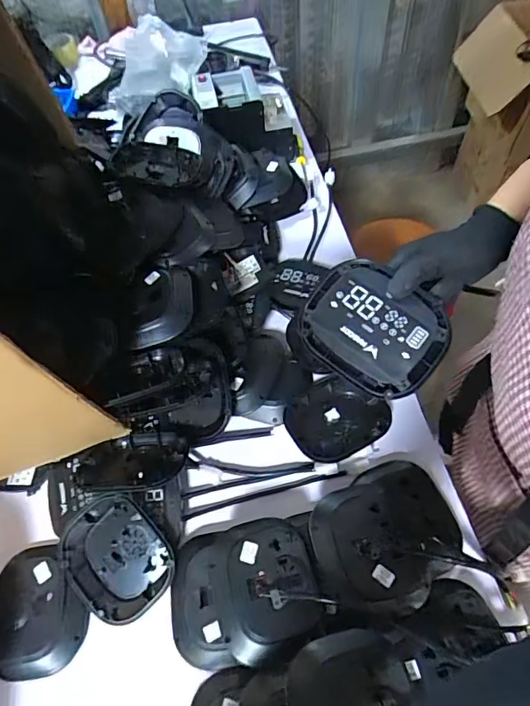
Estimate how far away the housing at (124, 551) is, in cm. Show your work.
Endpoints: (75, 516), (156, 602)
Physical size ≈ 14.6 cm
Size in pixels = √((156 - 75)² + (602 - 516)²) = 118 px
Focal length ≈ 470 px
Distance from the camera = focal length × physical size / size in pixels = 470 × 14.6 / 118 = 58.2 cm
